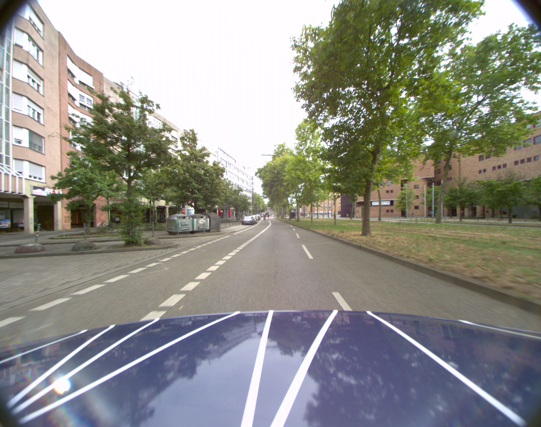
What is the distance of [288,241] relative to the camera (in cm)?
1252

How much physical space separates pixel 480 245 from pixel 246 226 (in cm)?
2439

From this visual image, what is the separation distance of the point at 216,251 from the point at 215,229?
8.76m

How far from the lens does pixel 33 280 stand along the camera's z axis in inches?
210

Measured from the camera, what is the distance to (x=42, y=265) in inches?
269

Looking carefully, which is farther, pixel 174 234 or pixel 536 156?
pixel 536 156

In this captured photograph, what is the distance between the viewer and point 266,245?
10.7 metres

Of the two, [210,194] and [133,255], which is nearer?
[133,255]

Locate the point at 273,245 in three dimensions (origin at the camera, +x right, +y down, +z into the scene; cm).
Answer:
(12, 166, 1055)

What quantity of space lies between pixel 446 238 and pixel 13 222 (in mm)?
35876

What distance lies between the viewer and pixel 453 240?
10.6m

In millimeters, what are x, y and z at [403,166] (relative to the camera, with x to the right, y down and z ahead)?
(18078, -6781, 26036)

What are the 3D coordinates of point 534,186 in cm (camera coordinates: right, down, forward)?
(2704, -294, 1953)

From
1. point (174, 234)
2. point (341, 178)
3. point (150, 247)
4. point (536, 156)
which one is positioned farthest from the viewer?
point (536, 156)

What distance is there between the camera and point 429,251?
23.9 feet

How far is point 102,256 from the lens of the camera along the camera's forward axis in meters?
8.20

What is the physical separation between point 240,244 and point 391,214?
67438 mm

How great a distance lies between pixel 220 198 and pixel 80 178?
968 centimetres

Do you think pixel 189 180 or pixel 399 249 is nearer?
pixel 399 249

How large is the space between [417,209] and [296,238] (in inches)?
2684

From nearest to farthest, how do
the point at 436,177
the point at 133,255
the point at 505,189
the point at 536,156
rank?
the point at 133,255 < the point at 505,189 < the point at 536,156 < the point at 436,177

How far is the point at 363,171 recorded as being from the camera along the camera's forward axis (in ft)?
34.2

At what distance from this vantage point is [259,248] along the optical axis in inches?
392
